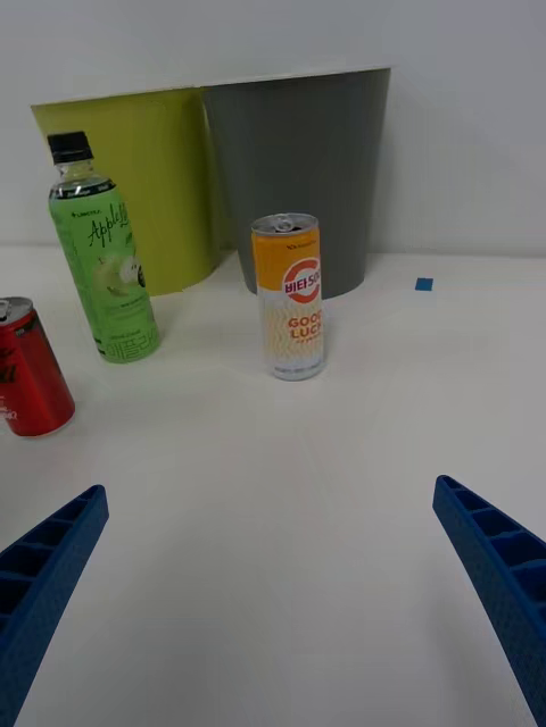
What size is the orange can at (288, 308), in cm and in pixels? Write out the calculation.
True size ≈ 13.9 cm
Edges: (284, 213), (291, 379)
Apparent size = sqrt((291 - 284)^2 + (379 - 213)^2) = 166 px
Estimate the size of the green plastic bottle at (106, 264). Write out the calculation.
True size ≈ 20.5 cm
Edges: (61, 134), (139, 358)
Apparent size = sqrt((139 - 61)^2 + (358 - 134)^2) = 237 px
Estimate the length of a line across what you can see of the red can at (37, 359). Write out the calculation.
True size ≈ 9.9 cm
Edges: (37, 314), (37, 435)
Apparent size = 435 - 314 = 121 px
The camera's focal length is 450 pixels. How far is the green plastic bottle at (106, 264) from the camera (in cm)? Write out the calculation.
Depth = focal length * true size / apparent size = 450 * 20.5 / 237 = 38.9 cm
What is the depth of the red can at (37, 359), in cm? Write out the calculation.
Depth = focal length * true size / apparent size = 450 * 9.9 / 121 = 36.8 cm
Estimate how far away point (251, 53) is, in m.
0.546
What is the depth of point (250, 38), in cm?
53.5
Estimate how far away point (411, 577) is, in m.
0.238
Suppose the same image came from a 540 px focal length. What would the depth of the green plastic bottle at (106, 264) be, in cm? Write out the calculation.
Depth = focal length * true size / apparent size = 540 * 20.5 / 237 = 46.7 cm
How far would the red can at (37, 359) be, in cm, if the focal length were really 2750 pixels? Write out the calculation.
Depth = focal length * true size / apparent size = 2750 * 9.9 / 121 = 225.0 cm
